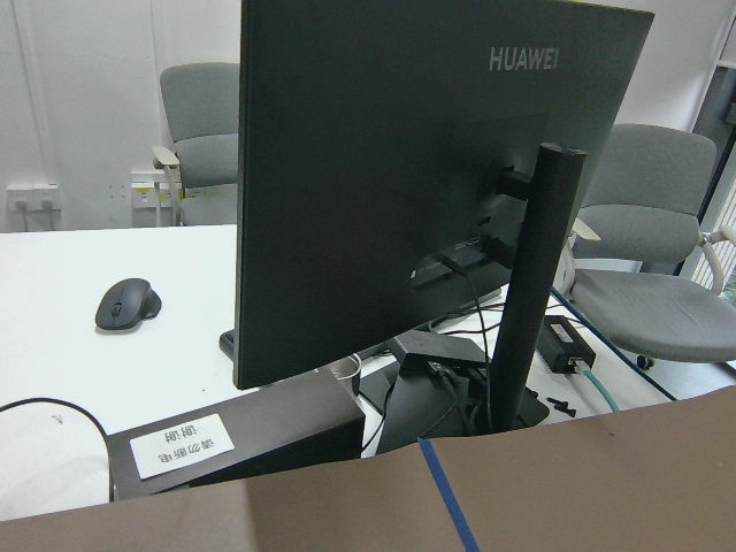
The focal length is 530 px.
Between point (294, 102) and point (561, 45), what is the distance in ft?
0.97

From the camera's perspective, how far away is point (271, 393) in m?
0.55

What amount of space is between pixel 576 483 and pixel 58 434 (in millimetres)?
513

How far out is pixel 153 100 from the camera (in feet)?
6.61

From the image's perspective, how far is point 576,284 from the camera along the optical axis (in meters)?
1.65

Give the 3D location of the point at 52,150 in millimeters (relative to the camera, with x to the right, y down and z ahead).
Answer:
(-1185, -464, 1982)

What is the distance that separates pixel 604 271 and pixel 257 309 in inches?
61.76

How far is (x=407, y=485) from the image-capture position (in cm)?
41.6

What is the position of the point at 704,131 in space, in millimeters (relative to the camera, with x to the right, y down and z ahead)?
(1284, -547, 2031)

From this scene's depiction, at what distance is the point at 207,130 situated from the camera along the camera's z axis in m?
1.94

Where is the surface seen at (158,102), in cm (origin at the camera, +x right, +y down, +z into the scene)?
(-80.4, -65.3, 202.4)

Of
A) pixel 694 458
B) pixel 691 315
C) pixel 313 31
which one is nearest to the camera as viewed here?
pixel 313 31

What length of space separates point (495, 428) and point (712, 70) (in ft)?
6.51

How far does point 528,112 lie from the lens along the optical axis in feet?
1.64

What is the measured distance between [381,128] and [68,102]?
6.418 feet

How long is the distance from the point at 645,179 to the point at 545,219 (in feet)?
4.68

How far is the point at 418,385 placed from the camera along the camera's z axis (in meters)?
0.61

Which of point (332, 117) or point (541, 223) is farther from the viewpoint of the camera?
point (541, 223)

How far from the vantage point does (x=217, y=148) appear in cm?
196.6

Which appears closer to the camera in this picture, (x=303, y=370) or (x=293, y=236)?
(x=293, y=236)

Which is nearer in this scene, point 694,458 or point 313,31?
point 313,31

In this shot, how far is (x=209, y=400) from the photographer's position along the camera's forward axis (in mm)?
623

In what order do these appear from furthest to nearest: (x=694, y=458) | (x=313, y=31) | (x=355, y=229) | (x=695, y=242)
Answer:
(x=695, y=242) → (x=694, y=458) → (x=355, y=229) → (x=313, y=31)
